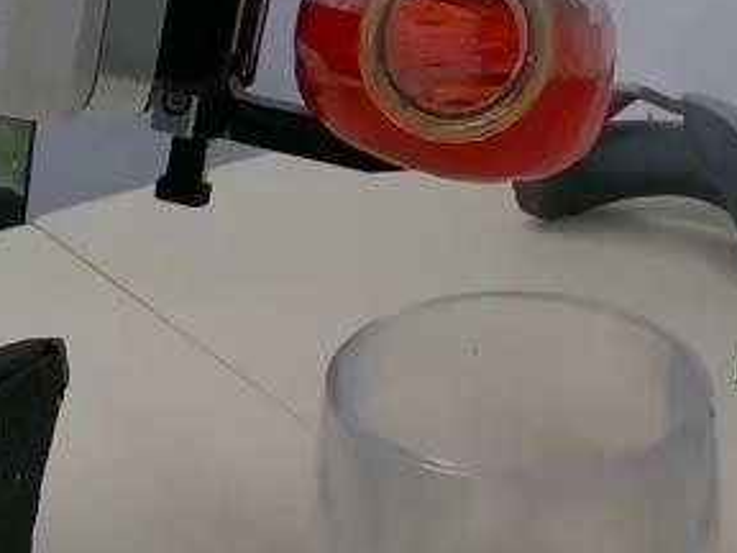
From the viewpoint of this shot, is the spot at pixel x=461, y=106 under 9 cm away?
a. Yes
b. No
b.
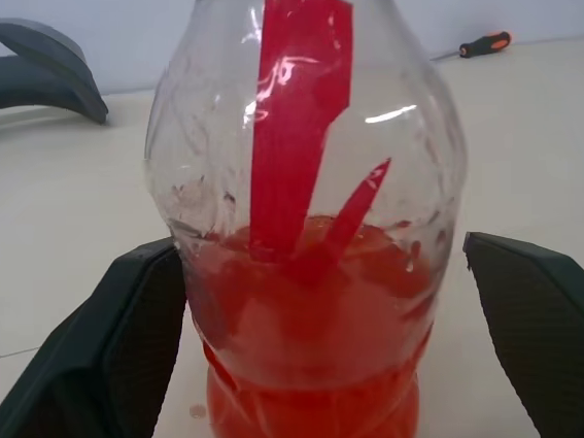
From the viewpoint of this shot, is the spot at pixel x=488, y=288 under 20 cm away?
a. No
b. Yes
b.
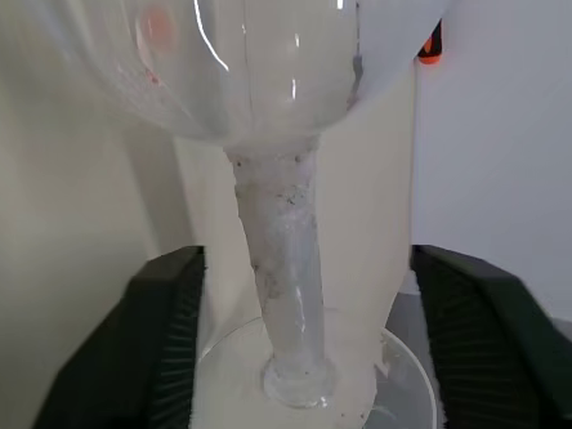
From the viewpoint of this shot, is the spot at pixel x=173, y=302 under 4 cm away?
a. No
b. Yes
a.
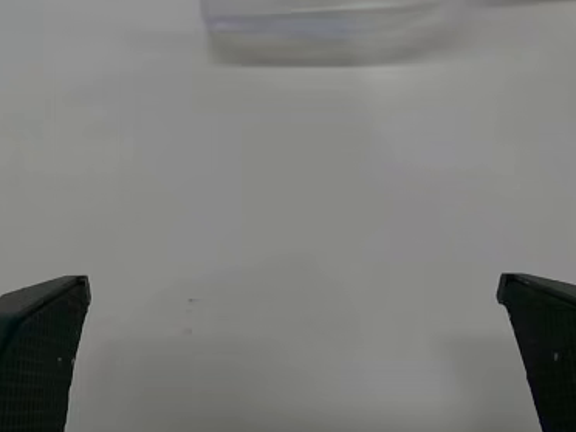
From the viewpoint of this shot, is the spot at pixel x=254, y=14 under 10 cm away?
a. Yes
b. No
b.
